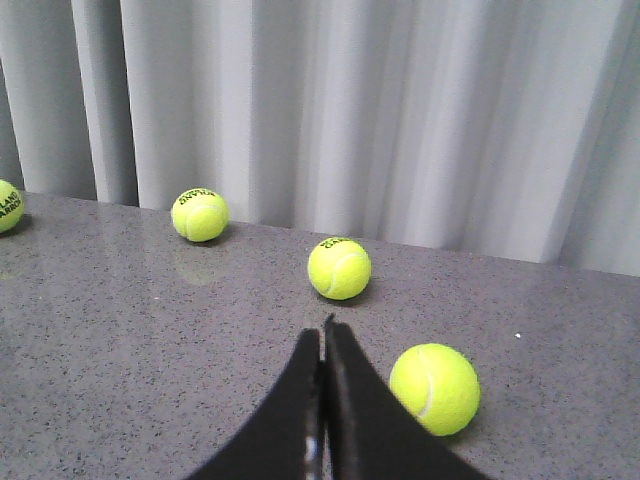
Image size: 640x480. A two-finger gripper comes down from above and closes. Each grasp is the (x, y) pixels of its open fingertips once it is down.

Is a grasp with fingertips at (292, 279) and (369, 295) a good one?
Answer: No

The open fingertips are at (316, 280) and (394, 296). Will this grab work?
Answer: No

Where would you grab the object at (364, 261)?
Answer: [[297, 266], [380, 275]]

